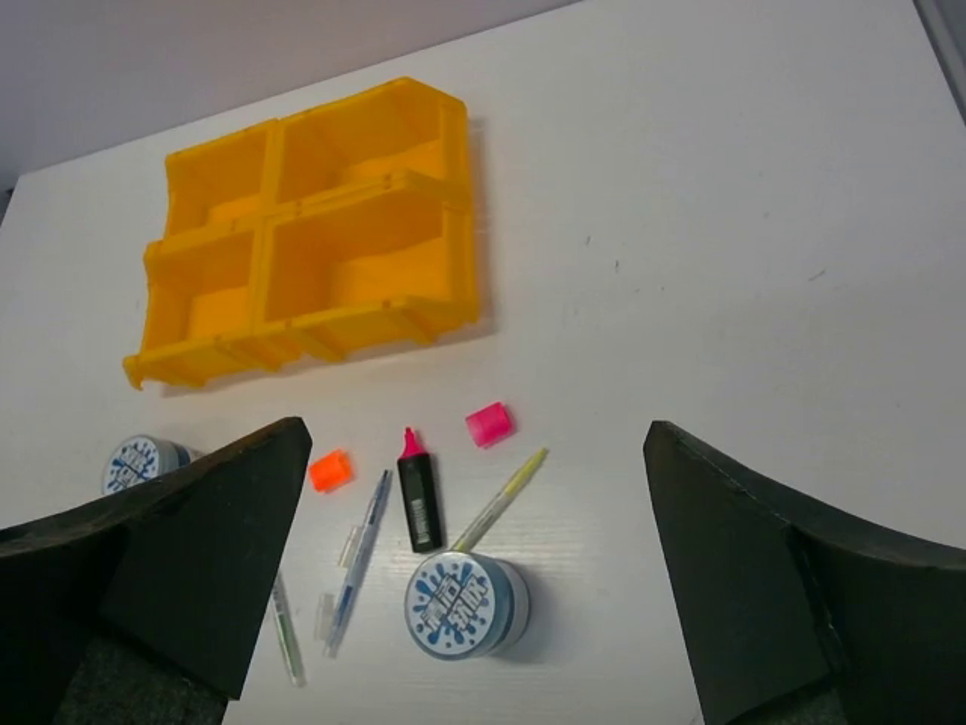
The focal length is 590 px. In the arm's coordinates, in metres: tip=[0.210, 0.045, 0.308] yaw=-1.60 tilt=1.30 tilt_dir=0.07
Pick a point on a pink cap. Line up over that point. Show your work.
Pink cap: at (491, 423)
Spot straight below the gripper: (634, 548)
Offset right in the image ≈ -0.100 m
Offset up in the image ≈ 0.094 m
Image right, in the arm's axes = (cos(yaw), sin(yaw)) = (cos(-1.60), sin(-1.60)) = (-0.029, -1.000)
Image up, in the arm's axes = (-sin(yaw), cos(yaw)) = (1.000, -0.029)
Move = offset right × image right + offset up × image up = -0.100 × (-0.029, -1.000) + 0.094 × (1.000, -0.029) = (0.097, 0.097) m
New position = tip + move = (0.210, 0.045) + (0.097, 0.097) = (0.307, 0.142) m
Distance to move = √(0.097² + 0.097²) = 0.137 m
Lined up to begin with (within 0.02 m)? 0.137 ≥ 0.02, so no
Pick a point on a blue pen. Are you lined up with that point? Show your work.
Blue pen: at (367, 542)
Spot straight below the gripper: (634, 548)
Offset right in the image ≈ -0.204 m
Offset up in the image ≈ 0.008 m
Image right, in the arm's axes = (cos(yaw), sin(yaw)) = (cos(-1.60), sin(-1.60)) = (-0.029, -1.000)
Image up, in the arm's axes = (-sin(yaw), cos(yaw)) = (1.000, -0.029)
Move = offset right × image right + offset up × image up = -0.204 × (-0.029, -1.000) + 0.008 × (1.000, -0.029) = (0.014, 0.204) m
New position = tip + move = (0.210, 0.045) + (0.014, 0.204) = (0.224, 0.249) m
Distance to move = √(0.014² + 0.204²) = 0.204 m
Lined up (within 0.02 m)? 0.204 ≥ 0.02, so no
